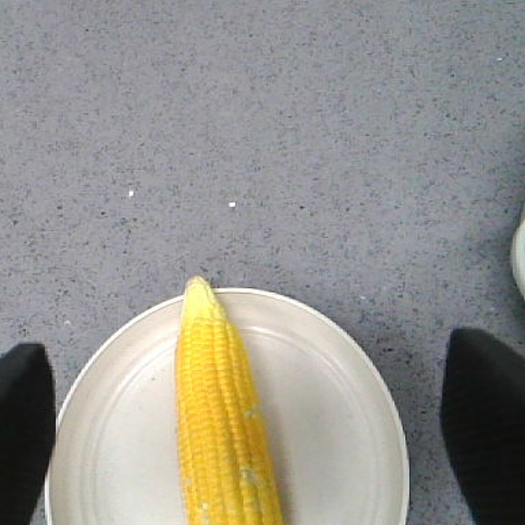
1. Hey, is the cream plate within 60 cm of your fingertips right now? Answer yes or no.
yes
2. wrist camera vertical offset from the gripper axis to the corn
Roughly 17.6 cm down.
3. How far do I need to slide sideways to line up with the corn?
Roughly 0.5 cm left.
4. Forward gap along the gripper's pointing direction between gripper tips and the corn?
That'd be 16.7 cm.
